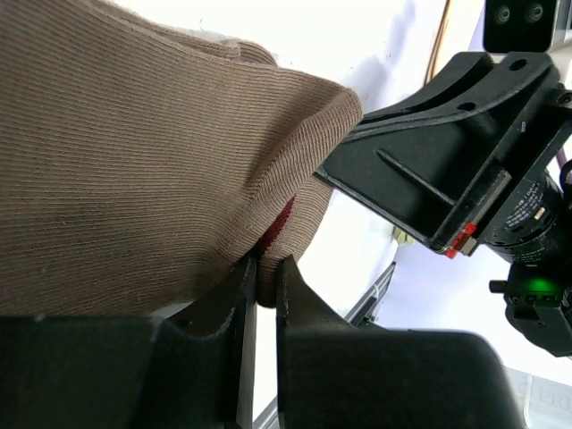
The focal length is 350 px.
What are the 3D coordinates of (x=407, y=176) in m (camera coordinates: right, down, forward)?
(0.056, -0.018, 0.160)

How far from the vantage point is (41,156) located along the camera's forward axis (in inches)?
2.72

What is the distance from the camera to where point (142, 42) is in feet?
0.249

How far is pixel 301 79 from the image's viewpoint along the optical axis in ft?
0.394

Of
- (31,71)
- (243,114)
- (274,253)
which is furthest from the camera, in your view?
(274,253)

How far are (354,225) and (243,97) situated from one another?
0.241m

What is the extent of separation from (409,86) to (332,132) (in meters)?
0.248

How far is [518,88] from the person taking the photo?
150 millimetres

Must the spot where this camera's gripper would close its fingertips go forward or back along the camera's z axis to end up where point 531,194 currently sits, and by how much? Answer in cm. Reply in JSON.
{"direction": "forward", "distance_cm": 3.4}

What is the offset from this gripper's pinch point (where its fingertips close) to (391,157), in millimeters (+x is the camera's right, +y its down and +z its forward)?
(53, -44, 4)

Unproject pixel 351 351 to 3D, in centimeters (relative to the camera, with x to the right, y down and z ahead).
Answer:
(0.6, 1.2, 3.2)

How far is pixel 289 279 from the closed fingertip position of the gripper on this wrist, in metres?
0.043

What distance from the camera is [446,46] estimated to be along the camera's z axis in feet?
1.263

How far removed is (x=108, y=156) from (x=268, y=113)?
55mm

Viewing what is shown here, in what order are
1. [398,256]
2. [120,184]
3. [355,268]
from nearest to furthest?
[120,184] < [355,268] < [398,256]

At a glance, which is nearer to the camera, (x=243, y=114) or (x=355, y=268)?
(x=243, y=114)

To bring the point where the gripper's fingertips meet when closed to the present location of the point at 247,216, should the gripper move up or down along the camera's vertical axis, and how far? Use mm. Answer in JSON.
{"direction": "up", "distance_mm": 18}

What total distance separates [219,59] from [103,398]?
0.288 ft

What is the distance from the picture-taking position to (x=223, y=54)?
0.101 meters

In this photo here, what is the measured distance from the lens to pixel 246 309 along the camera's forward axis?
0.084m

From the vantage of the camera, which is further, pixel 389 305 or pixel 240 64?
pixel 389 305

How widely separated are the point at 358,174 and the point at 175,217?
0.269 feet

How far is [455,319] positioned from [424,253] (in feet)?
0.501

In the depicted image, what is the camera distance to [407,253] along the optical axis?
0.762m

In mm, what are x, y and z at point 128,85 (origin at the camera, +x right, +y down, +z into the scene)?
(-35, -29, 77)

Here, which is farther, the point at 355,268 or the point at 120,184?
the point at 355,268

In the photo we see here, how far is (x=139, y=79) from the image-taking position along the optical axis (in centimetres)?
7.9
